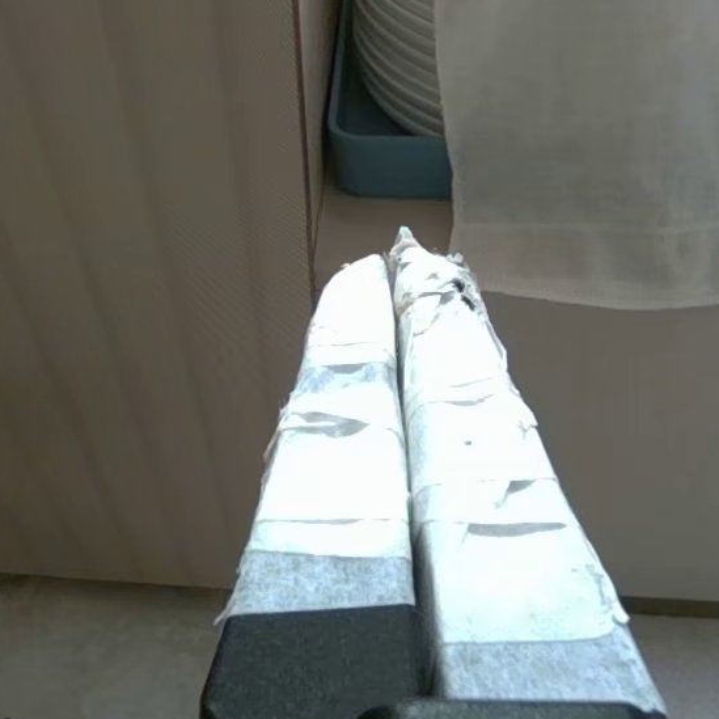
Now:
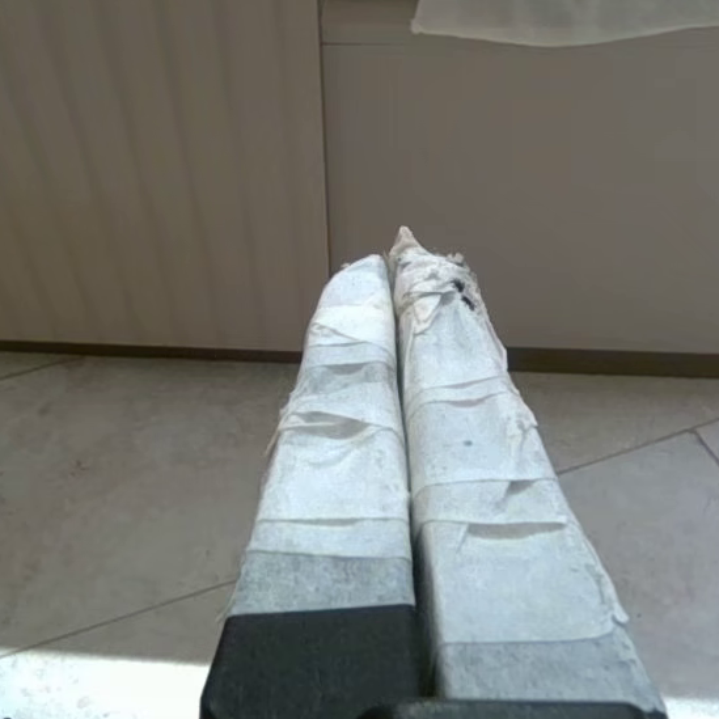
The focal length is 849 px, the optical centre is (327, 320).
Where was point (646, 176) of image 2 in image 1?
out of view
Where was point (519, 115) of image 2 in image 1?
[586, 374]
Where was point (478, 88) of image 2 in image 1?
[532, 344]
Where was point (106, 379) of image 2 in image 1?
[50, 612]
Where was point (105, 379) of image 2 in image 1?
[48, 612]
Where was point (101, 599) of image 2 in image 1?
out of view
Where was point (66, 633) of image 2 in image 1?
out of view
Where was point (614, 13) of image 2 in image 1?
out of view
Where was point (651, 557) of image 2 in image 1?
out of view
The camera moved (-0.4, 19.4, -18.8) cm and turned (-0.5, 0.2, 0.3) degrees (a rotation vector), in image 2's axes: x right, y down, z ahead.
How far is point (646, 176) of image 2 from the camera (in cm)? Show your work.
In image 1: out of view, so can't triangulate
Depth by eye ≈ 72.6 cm
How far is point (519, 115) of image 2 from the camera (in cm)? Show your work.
In image 1: (586, 374)
Lens distortion: small
Corrected for the turn = (586, 374) rotated by (0.5, -0.2, -0.3) degrees = (583, 365)
Parallax in y = 365 − 115 = 250 px
Pixels from centre = 365 − 320 = 45 px
Depth = (focal length × move down − pixels from centre × move ahead) / parallax = (849 × 19.4 − 45 × (-18.8)) / 250 = (16470.6 − (-846)) / 250 = 17316.6 / 250 = 69.3 cm
